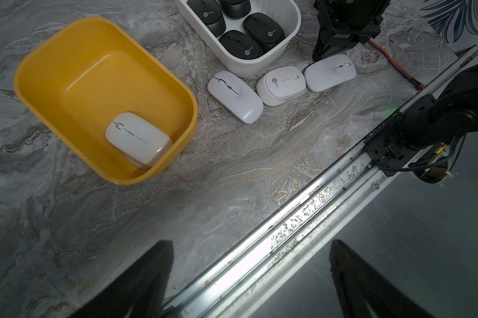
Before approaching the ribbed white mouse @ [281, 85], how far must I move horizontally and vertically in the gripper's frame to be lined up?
In the gripper's frame, pointing the fingers straight at the ribbed white mouse @ [281, 85] calls for a shift of 2.2 in to the right and 1.6 in up.
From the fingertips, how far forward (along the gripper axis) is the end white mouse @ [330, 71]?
The remaining forward travel before the fingers are even with the end white mouse @ [330, 71] is 12.8 in.
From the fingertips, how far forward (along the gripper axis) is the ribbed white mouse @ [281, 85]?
The remaining forward travel before the fingers are even with the ribbed white mouse @ [281, 85] is 11.0 in.
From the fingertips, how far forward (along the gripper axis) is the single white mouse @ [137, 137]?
The remaining forward travel before the fingers are even with the single white mouse @ [137, 137] is 7.8 in.
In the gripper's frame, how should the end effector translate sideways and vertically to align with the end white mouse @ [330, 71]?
The alignment correction needed for the end white mouse @ [330, 71] in gripper coordinates is 6.2 in to the right and 2.4 in up.
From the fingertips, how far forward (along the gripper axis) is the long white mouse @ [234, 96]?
The remaining forward travel before the fingers are even with the long white mouse @ [234, 96] is 10.4 in.
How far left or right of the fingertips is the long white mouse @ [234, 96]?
Seen from the wrist camera, the long white mouse @ [234, 96] is offset from the fingertips by 1.2 in to the left.
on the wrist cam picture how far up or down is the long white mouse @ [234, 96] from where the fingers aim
In the gripper's frame, the long white mouse @ [234, 96] sits relative to its pointing line, up or down, at 1.0 in up.
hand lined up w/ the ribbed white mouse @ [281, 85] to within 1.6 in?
No.
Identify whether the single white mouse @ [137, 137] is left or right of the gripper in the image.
In the photo, the single white mouse @ [137, 137] is found to the left of the gripper.
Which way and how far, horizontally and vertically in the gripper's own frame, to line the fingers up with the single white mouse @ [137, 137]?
To center the single white mouse @ [137, 137] on the tool axis, the gripper moves 7.0 in to the left and 0.8 in down.
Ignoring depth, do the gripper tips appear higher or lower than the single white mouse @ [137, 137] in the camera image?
The gripper tips are lower in the camera image.
